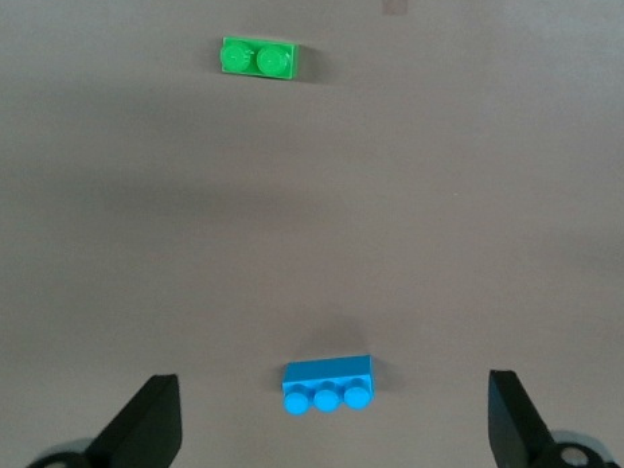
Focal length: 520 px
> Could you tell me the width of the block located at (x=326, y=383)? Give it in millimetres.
56
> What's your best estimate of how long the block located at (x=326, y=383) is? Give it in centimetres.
10
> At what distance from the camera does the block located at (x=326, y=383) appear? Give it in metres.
0.55
